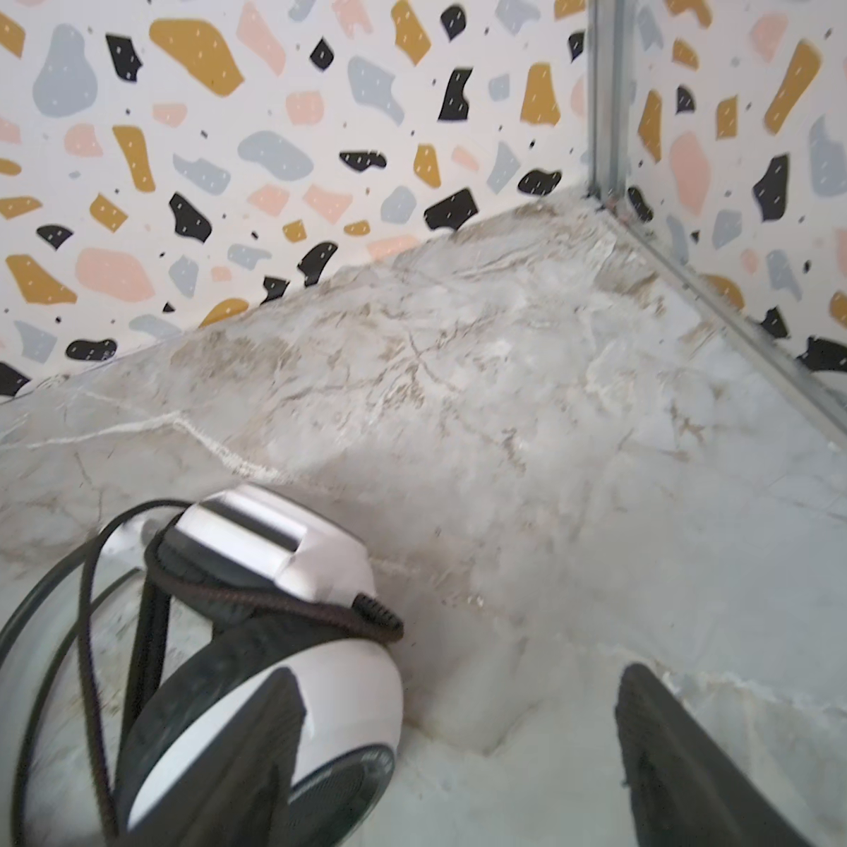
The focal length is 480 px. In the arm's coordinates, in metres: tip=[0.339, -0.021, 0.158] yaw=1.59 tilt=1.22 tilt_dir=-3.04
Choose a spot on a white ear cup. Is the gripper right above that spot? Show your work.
White ear cup: pixel (320, 682)
Where the gripper would land: (528, 791)
Error right in the image ≈ -0.059 m
Error up in the image ≈ 0.020 m
Image right, in the arm's axes = (cos(yaw), sin(yaw)) = (cos(1.59), sin(1.59)) = (-0.019, 1.000)
Image up, in the arm's axes = (-sin(yaw), cos(yaw)) = (-1.000, -0.019)
Move = error right * image right + error up * image up = -0.059 * (-0.019, 1.000) + 0.020 * (-1.000, -0.019) = (-0.019, -0.059) m
Goal = tip + move = (0.339, -0.021) + (-0.019, -0.059) = (0.320, -0.080) m
Length of the move = sqrt((-0.019)^2 + (-0.059)^2) = 0.062 m
Lined up (within 0.02 m)? 0.062 >= 0.02, so no
